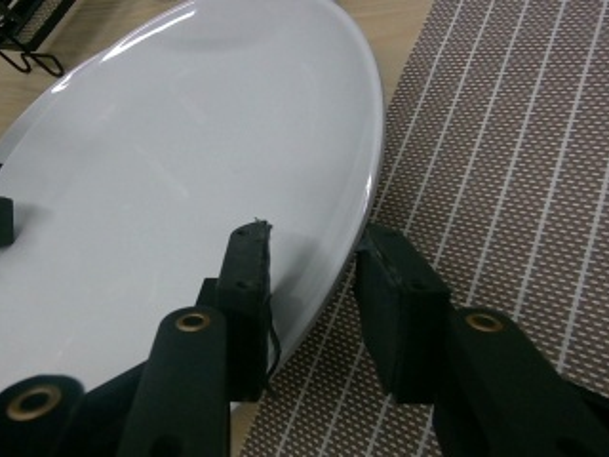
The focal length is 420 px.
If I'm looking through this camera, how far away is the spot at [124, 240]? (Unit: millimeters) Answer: 173 mm
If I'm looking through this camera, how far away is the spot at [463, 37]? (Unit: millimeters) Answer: 174 mm
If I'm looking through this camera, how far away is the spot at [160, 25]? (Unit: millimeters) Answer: 199 mm
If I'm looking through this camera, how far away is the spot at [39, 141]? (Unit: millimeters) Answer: 205 mm
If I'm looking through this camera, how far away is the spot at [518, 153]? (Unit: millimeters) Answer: 143 mm
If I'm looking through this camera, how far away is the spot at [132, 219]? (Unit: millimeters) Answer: 176 mm
